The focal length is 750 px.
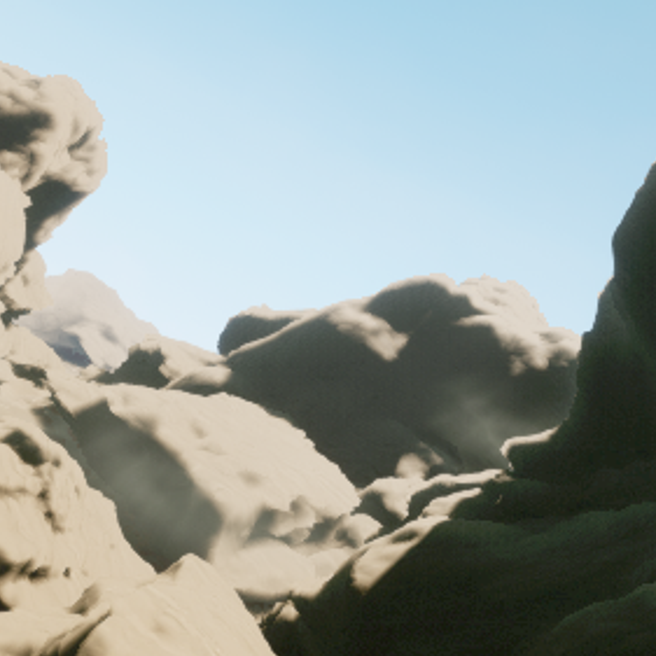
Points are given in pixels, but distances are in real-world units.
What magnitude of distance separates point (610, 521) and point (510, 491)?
9362mm

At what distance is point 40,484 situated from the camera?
41216 mm

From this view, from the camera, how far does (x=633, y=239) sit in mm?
40838

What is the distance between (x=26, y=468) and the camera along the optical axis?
40.9 metres

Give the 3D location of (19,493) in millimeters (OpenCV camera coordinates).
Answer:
(-17757, 9565, 39683)

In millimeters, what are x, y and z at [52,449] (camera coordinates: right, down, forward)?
(-16867, 7446, 42647)

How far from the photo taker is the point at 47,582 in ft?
128

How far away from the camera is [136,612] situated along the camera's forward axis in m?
25.3

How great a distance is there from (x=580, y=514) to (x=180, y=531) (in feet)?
131

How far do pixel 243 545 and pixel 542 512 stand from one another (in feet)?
113

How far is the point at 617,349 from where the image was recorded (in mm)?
46264

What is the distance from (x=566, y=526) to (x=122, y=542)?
30.4 m

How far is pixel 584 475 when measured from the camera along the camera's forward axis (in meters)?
44.7

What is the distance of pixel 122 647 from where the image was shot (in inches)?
933

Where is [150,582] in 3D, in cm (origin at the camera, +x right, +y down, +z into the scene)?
(-832, 1188, 3283)

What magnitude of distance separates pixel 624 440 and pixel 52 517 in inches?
1280

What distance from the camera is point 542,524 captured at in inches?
1555
